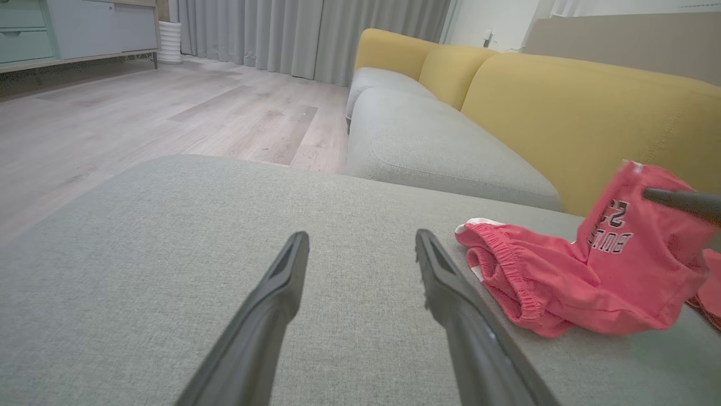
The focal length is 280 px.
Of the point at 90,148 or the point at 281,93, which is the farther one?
the point at 281,93

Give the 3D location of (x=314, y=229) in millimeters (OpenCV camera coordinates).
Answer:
(-52, 16, 311)

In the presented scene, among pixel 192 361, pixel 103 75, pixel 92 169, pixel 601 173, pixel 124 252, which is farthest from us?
pixel 103 75

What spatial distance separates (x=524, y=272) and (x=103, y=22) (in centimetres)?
275.1

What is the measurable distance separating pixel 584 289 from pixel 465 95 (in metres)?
1.650

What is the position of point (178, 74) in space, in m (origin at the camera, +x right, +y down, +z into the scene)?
(-1.624, -1.262, 2.402)

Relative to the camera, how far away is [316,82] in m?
3.480

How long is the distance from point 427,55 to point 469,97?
1.328 metres

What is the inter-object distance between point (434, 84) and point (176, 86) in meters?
1.977

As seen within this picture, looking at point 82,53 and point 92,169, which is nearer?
point 92,169

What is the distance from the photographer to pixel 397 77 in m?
2.268

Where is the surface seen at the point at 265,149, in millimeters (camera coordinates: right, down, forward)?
(-488, -338, 1408)

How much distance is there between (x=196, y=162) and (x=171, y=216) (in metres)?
0.165

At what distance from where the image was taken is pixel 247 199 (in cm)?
34.2

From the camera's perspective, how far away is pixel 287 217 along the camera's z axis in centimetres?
32.2

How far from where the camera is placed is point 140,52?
84.83 inches

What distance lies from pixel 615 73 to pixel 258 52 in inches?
144.19

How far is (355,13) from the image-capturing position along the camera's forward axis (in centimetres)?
317.6

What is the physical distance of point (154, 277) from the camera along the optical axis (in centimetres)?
22.5

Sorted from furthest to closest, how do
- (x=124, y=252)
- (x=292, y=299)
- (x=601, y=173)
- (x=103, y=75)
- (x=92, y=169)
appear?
(x=103, y=75) > (x=92, y=169) > (x=601, y=173) > (x=124, y=252) > (x=292, y=299)

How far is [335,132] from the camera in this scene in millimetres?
1878

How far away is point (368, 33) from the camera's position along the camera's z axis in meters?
2.606

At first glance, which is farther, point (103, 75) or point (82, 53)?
point (103, 75)
